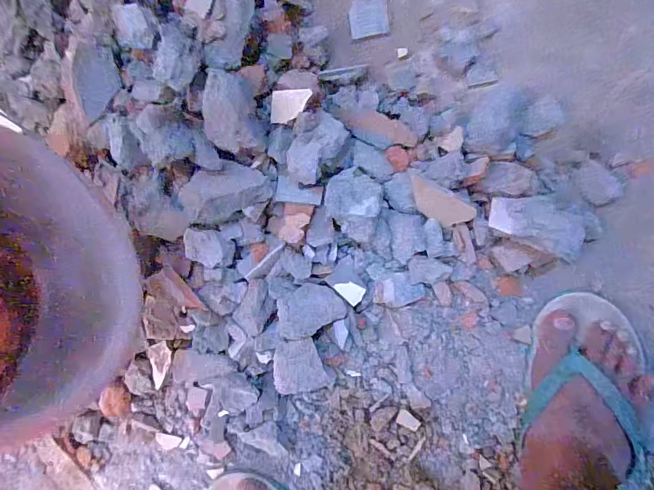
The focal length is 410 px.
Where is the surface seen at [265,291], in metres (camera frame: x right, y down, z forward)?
(-0.067, 0.051, 0.451)

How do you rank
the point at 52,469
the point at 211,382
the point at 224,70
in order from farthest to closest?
1. the point at 52,469
2. the point at 211,382
3. the point at 224,70

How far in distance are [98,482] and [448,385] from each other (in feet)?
1.539

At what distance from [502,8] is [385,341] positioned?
0.378 m

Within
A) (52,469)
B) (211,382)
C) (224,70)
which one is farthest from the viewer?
(52,469)

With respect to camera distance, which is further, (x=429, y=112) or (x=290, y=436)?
(x=290, y=436)

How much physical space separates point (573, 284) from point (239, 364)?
1.228 feet

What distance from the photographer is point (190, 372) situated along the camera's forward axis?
1.599ft

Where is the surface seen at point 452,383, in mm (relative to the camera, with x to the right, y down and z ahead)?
(142, 156, 462)

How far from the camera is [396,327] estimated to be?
46.2 cm

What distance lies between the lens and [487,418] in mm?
458

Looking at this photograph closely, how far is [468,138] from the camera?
420mm

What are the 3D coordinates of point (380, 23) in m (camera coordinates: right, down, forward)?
(0.059, -0.245, 0.454)

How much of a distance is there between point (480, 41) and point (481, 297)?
0.273 meters

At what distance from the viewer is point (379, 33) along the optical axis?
455 mm

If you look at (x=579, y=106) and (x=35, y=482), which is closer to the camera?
(x=579, y=106)

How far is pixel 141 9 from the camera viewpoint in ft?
1.324

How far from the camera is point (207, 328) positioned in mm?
465

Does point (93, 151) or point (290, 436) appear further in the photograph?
point (290, 436)

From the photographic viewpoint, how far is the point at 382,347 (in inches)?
18.28

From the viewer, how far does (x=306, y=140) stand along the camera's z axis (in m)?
0.404

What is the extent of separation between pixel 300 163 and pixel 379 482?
1.238 ft

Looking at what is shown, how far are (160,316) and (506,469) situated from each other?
42.6 cm
